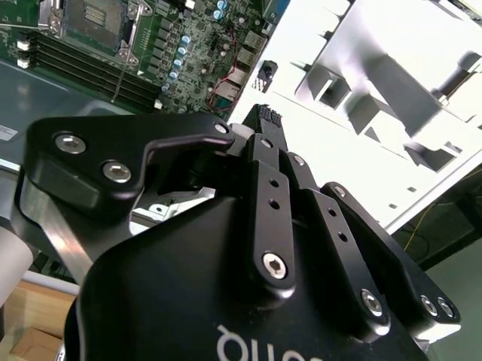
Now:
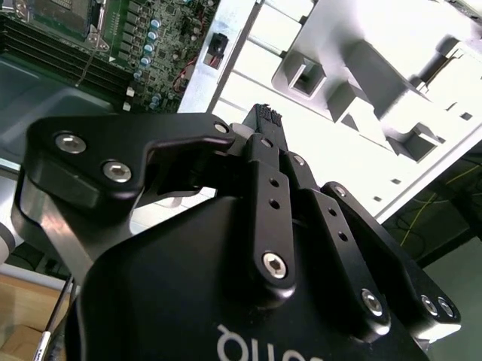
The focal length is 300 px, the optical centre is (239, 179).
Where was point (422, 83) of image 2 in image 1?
[443, 97]
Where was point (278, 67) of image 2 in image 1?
[302, 80]
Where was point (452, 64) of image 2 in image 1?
[473, 78]
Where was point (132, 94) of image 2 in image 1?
[159, 107]
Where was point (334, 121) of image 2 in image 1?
[357, 133]
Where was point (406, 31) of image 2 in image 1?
[429, 47]
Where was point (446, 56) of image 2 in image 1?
[468, 70]
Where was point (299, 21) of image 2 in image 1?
[324, 36]
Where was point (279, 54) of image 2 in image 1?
[303, 67]
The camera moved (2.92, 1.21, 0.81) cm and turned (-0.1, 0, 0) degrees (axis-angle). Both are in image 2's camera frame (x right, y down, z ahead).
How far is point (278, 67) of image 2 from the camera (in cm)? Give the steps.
Same point in image 1: (302, 80)
Lens distortion: small
Corrected for the turn = (302, 80) rotated by (0.1, 0, 0) degrees = (302, 79)
Parallax in x = 302 − 278 = 24 px
Pixels from centre = 302 − 239 = 63 px
Depth = (focal length × move right − pixels from centre × move ahead) / parallax = (300 × 2.92 − 63 × 0.81) / 24 = (876 − 51.03) / 24 = 824.97 / 24 = 34.4 cm
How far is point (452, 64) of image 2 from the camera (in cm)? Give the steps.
Same point in image 1: (473, 78)
Lens distortion: too large to triangulate
Estimated depth ≈ 31.0 cm
